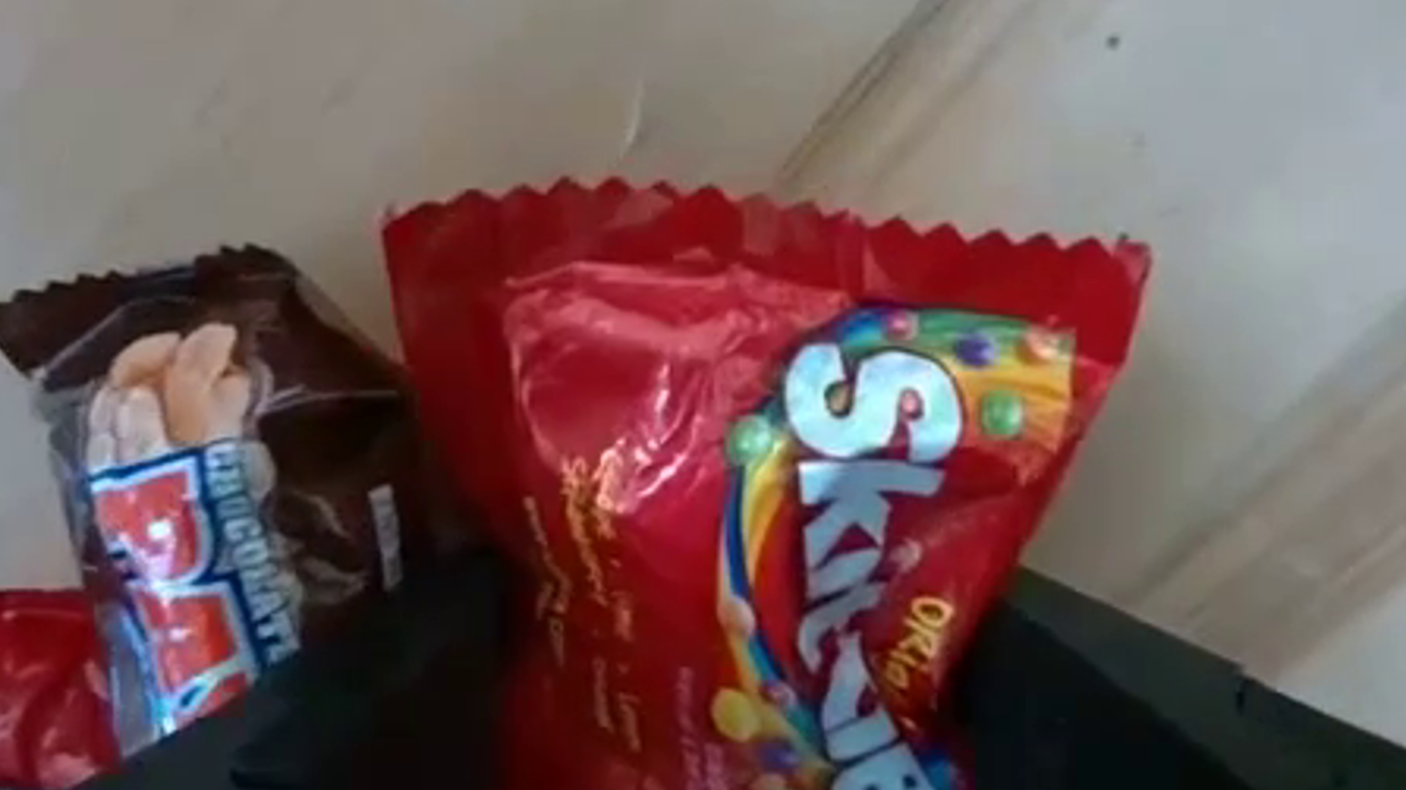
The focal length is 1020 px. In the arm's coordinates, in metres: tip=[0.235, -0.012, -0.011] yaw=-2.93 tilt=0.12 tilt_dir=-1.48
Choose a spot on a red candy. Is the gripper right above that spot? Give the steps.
Red candy: at (794, 514)
Spot straight below the gripper: (726, 590)
Offset right in the picture ≈ 0.003 m
Offset up in the picture ≈ 0.016 m
Picture right, in the arm's axes = (cos(yaw), sin(yaw)) = (cos(-2.93), sin(-2.93)) = (-0.978, -0.210)
Picture up, in the arm's axes = (-sin(yaw), cos(yaw)) = (0.210, -0.978)
Move = offset right * picture right + offset up * picture up = 0.003 * (-0.978, -0.210) + 0.016 * (0.210, -0.978) = (0.000, -0.016) m
New position = tip + move = (0.235, -0.012) + (0.000, -0.016) = (0.235, -0.028) m
Distance to move = sqrt(0.000^2 + (-0.016)^2) = 0.016 m
Lined up (within 0.02 m)? 0.016 < 0.02, so yes
